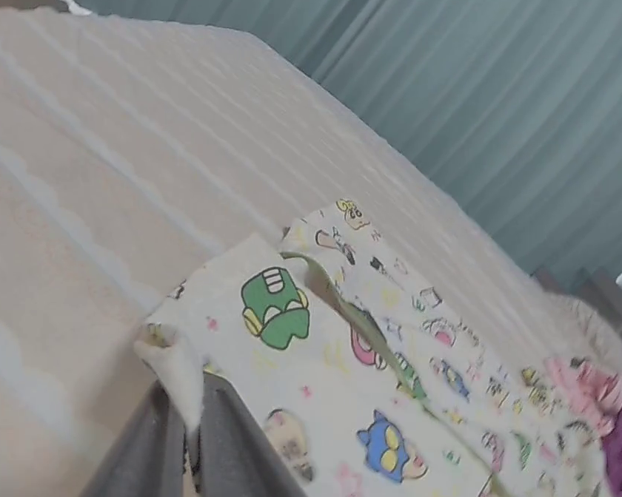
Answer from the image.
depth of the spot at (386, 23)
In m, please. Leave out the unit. 1.36
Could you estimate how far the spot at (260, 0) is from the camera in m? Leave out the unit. 1.37
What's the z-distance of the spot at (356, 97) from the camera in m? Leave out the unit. 1.51
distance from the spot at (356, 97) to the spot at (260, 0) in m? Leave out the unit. 0.57
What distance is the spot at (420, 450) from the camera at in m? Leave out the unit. 0.27
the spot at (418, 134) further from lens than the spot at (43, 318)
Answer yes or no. yes
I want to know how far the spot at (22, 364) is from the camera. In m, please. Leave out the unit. 0.12
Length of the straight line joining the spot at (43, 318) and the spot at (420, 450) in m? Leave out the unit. 0.26
